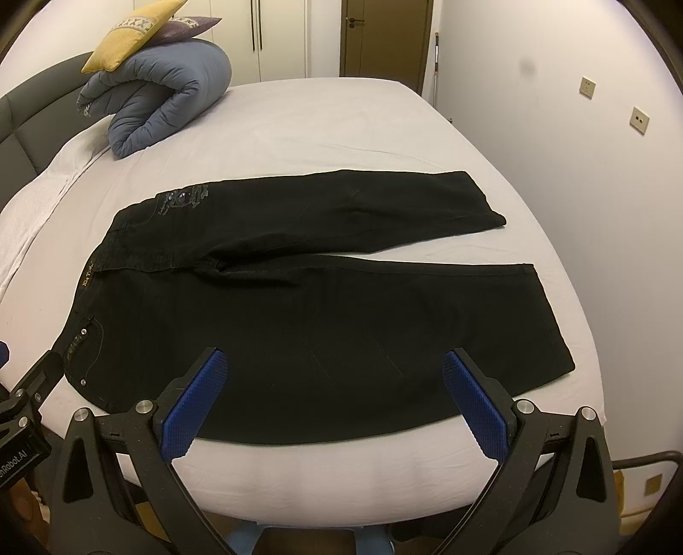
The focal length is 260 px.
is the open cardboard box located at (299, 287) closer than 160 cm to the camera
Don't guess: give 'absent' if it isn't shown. absent
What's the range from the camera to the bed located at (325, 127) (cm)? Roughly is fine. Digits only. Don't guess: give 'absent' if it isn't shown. 84
